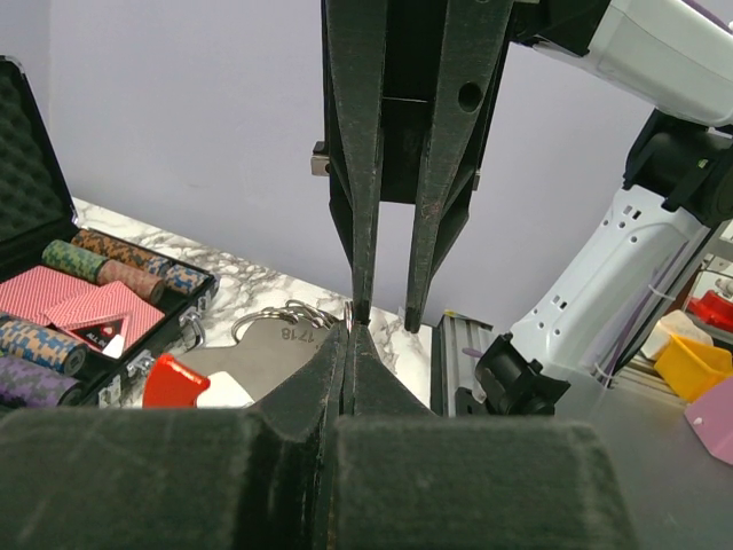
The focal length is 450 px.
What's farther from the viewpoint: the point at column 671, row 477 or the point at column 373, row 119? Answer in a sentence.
Of the point at column 671, row 477 and the point at column 373, row 119, the one with the larger depth is the point at column 671, row 477.

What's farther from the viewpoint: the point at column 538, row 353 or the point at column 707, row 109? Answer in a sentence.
Of the point at column 538, row 353 and the point at column 707, row 109, the one with the larger depth is the point at column 538, row 353.

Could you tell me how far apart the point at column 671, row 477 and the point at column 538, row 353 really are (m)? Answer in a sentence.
The direct distance between the point at column 671, row 477 and the point at column 538, row 353 works out to 0.356 m.

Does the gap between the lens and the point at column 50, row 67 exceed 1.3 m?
no

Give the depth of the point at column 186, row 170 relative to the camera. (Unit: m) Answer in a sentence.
The z-distance from the camera to the point at column 186, row 170 is 0.746 m.

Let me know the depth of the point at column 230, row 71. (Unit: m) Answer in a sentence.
From where the picture was taken, the point at column 230, row 71 is about 0.672 m away.

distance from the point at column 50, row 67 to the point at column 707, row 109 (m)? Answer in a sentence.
The point at column 50, row 67 and the point at column 707, row 109 are 0.867 m apart.

